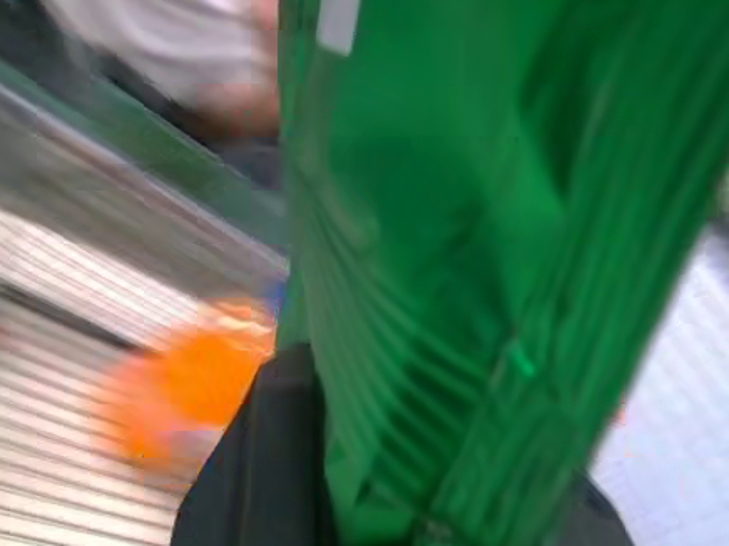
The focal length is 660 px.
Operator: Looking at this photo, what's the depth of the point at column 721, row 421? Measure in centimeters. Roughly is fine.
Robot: 80
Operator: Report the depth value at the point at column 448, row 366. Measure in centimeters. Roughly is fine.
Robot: 6
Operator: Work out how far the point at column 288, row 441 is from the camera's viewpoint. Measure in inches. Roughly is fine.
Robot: 3
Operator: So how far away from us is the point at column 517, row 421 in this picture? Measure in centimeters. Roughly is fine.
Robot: 6
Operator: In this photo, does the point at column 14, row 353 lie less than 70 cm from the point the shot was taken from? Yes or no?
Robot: Yes
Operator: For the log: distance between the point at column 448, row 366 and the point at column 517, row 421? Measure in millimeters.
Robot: 8
